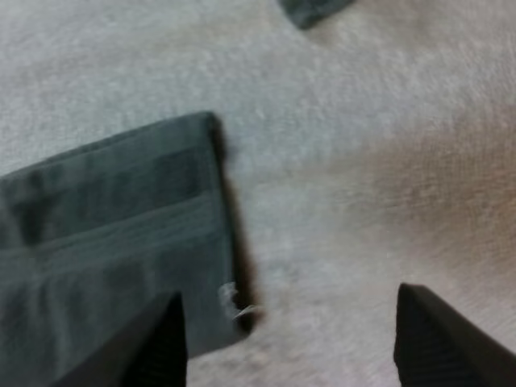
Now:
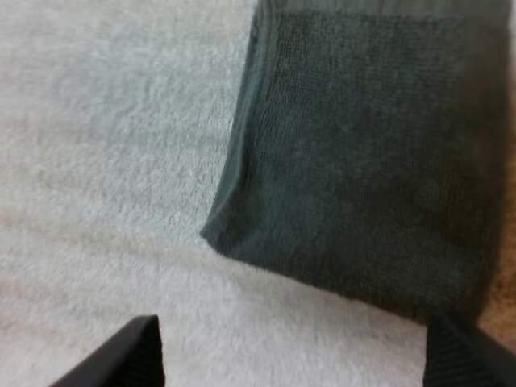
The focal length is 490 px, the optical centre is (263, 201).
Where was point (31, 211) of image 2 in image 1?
out of view
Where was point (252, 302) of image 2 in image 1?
out of view
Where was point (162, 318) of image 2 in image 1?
out of view
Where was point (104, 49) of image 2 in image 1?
out of view
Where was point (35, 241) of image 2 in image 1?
out of view
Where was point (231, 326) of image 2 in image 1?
out of view
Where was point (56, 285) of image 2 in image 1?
out of view
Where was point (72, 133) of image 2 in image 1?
out of view
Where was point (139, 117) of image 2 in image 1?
out of view
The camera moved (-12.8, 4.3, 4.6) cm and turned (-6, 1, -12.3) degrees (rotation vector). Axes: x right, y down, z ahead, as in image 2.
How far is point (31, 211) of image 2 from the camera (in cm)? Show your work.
Same point in image 1: out of view, so can't triangulate
Depth ≈ 31.8 cm
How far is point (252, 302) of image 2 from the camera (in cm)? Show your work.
Same point in image 1: out of view, so can't triangulate
Depth ≈ 27.4 cm
